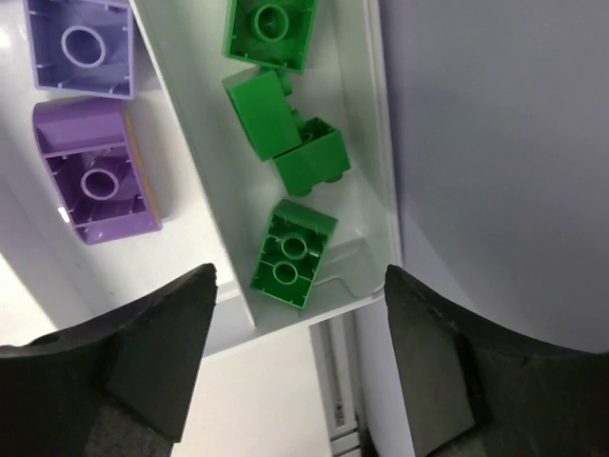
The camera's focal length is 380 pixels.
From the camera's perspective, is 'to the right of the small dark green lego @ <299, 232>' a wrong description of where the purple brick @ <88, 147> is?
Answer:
yes
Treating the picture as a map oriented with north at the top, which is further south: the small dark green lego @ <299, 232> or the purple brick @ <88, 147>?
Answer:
the small dark green lego
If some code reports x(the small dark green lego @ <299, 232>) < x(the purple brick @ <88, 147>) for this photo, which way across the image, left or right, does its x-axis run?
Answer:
left
